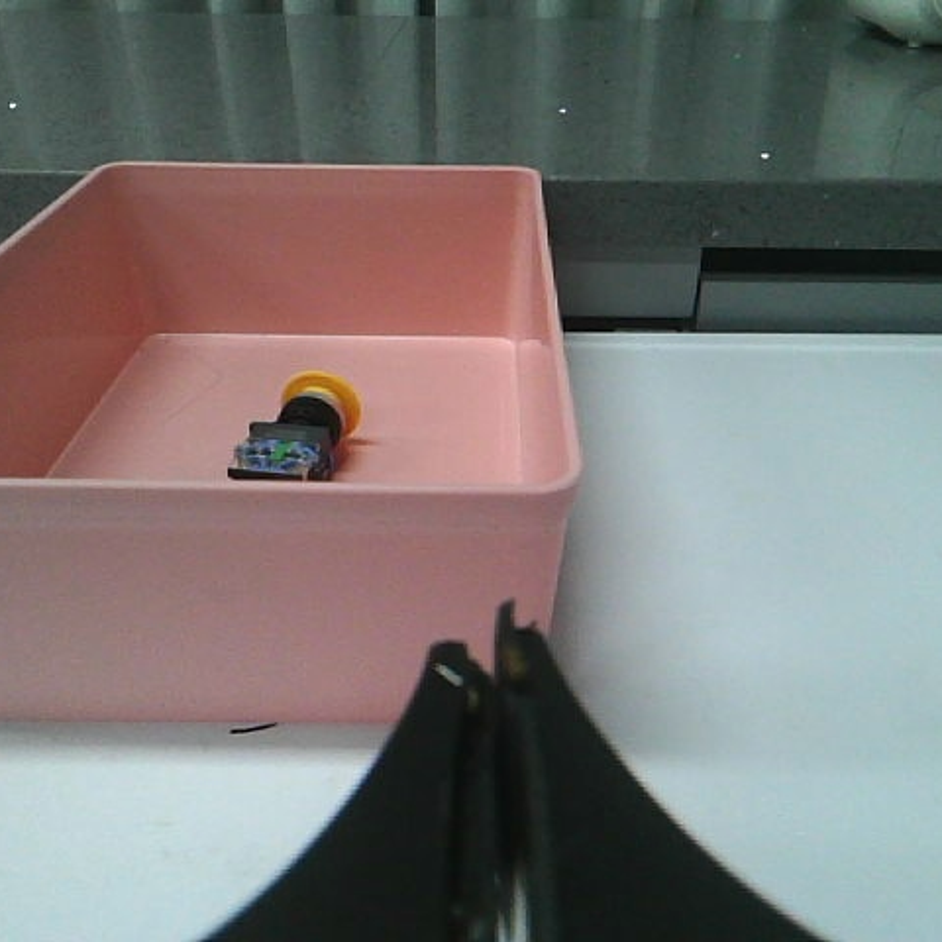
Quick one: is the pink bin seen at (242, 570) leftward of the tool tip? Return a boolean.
true

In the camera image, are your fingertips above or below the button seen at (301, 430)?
In the camera image, the fingertips are below the button seen at (301, 430).

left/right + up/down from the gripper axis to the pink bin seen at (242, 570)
The sideways and vertical offset from the gripper's axis to the pink bin seen at (242, 570) is 0.071 m to the left and 0.062 m down.

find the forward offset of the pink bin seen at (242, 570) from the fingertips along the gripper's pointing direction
Only counting the approach direction, the pink bin seen at (242, 570) is forward of the fingertip plane by 0.154 m.

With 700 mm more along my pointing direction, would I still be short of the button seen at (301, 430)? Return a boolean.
false

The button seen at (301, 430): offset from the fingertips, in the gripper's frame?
The fingertips will meet the button seen at (301, 430) after a gripper-frame move of 0.080 m to the left, 0.070 m down and 0.298 m forward.

